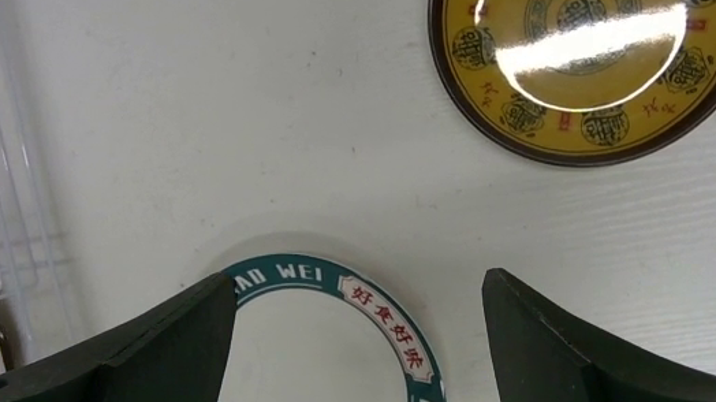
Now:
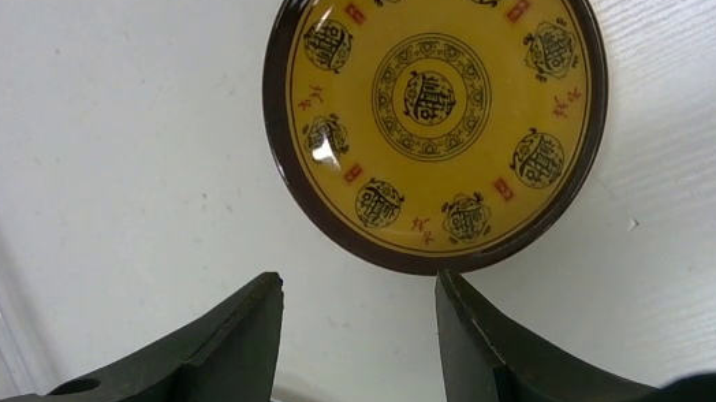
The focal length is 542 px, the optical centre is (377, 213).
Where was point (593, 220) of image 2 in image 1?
[701, 148]
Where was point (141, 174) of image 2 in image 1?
[245, 17]
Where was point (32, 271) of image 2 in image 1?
[60, 97]
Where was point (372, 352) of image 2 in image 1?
[456, 236]
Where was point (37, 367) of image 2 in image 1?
[33, 205]
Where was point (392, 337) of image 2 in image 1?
[482, 224]
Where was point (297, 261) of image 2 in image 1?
[402, 137]
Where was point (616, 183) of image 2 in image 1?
out of view
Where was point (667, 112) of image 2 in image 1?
out of view
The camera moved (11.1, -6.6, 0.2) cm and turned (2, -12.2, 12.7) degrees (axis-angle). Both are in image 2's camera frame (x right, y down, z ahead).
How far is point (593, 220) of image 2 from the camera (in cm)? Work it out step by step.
Same point in image 1: (701, 148)
Lens distortion: small
With the camera's turn undone = (701, 148) rotated by (-2, 12.2, -12.7) degrees = (854, 63)
Shift in x = 854 - 593 = 261 px
Pixels from centre = 854 - 377 = 477 px
Depth = (focal length × move right - pixels from centre × move ahead) / shift = (542 × 11.1 - 477 × 0.2) / 261 = (6016.2 - 95.4) / 261 = 5920.8 / 261 = 22.7 cm
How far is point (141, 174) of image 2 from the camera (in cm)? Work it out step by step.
Same point in image 1: (245, 17)
Lens distortion: small
With the camera's turn undone = (245, 17) rotated by (-2, 12.2, -12.7) degrees = (327, 64)
Shift in x = 327 - 141 = 186 px
Pixels from centre = 327 - 377 = -50 px
Depth = (focal length × move right - pixels from centre × move ahead) / shift = (542 × 11.1 - (-50) × 0.2) / 186 = (6016.2 - (-10)) / 186 = 6026.2 / 186 = 32.4 cm
